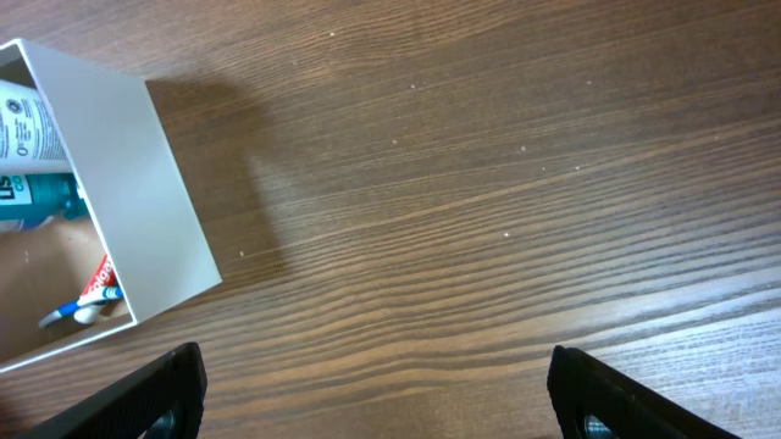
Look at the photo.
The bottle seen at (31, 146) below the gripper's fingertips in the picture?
No.
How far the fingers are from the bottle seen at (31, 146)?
26.7 cm.
